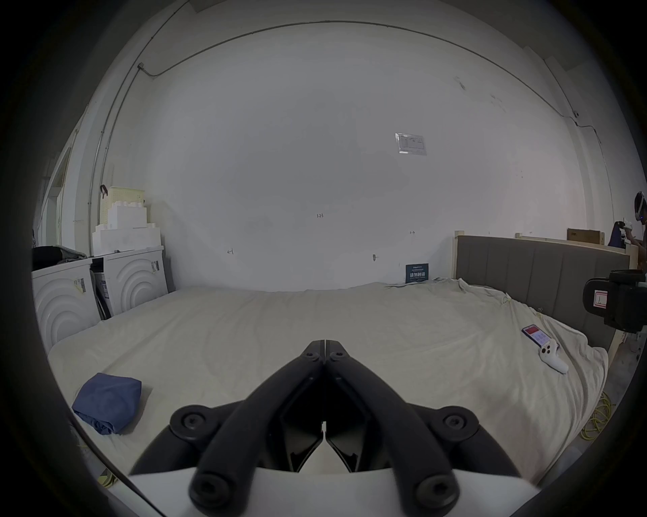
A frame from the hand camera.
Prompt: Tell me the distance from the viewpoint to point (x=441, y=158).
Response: 109.6 centimetres

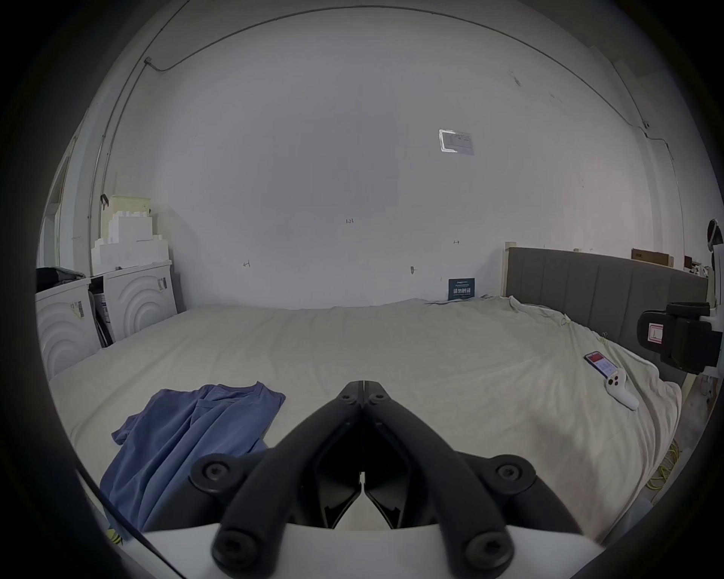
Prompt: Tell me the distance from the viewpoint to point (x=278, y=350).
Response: 62.9 centimetres

